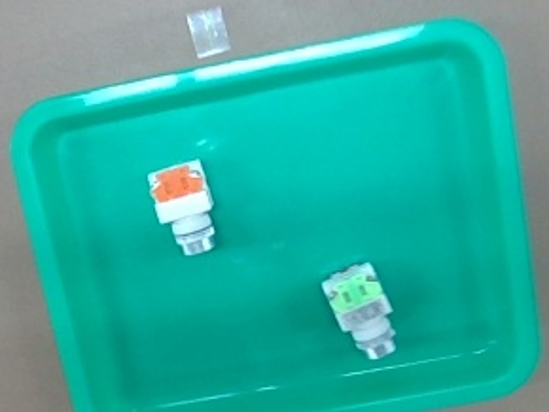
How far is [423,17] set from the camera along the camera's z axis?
505 millimetres

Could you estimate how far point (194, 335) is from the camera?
0.537 metres

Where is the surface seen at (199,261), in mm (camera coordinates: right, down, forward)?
(-55, 41, 528)

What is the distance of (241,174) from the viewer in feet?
1.703

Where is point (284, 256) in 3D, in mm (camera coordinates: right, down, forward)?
(7, 36, 530)

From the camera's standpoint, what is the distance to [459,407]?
0.553 m

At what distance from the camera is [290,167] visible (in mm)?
519

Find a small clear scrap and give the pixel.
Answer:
(209, 34)

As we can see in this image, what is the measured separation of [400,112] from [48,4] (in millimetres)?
253

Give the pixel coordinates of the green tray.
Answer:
(67, 142)

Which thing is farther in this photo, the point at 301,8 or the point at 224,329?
the point at 224,329

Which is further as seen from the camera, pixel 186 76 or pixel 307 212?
pixel 307 212

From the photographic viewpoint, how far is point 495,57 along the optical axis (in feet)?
1.587

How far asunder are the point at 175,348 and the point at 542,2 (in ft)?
1.152

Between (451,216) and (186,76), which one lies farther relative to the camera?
(451,216)

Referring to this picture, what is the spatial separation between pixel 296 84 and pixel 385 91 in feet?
0.201

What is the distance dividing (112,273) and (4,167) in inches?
4.26

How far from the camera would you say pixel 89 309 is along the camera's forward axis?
0.522m

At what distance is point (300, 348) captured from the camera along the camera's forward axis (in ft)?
1.778
